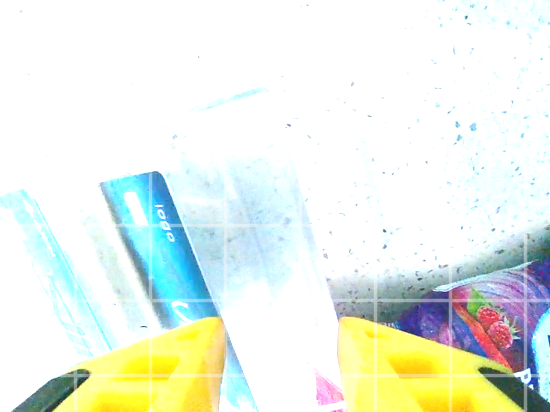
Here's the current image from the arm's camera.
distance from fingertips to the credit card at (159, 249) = 4.2 centimeters.
